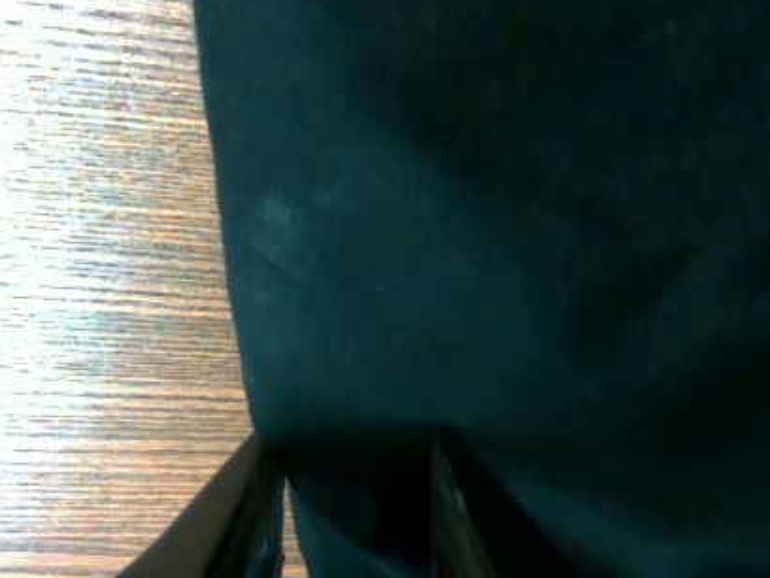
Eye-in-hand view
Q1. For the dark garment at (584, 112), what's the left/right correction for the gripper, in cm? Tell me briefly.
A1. Probably 3.5cm right.

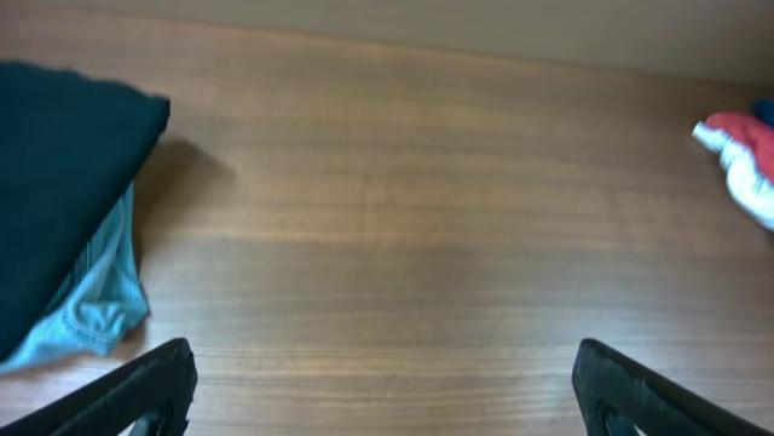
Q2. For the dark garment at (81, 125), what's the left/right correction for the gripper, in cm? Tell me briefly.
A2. Probably 29.2cm left.

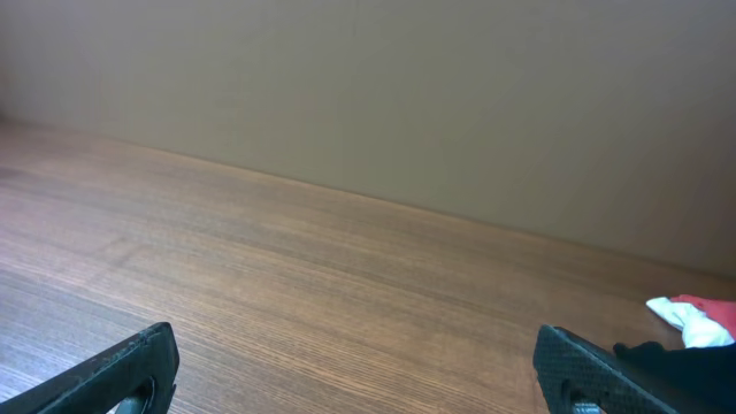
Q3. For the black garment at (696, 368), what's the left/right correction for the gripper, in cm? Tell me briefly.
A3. Probably 30.7cm right.

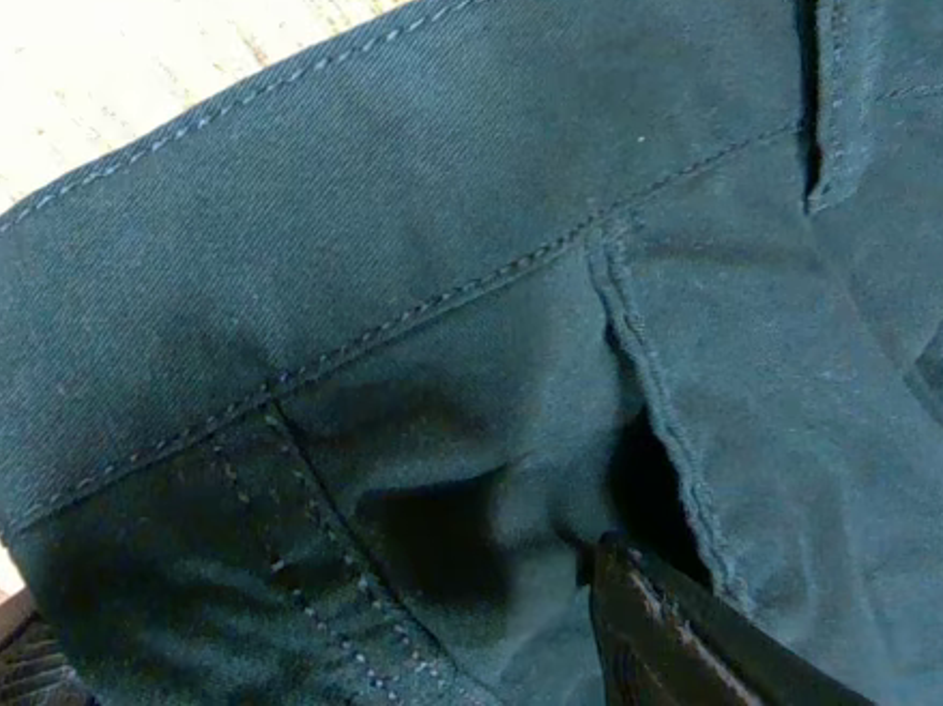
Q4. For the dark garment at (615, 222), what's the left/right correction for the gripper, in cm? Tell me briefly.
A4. Probably 3.5cm right.

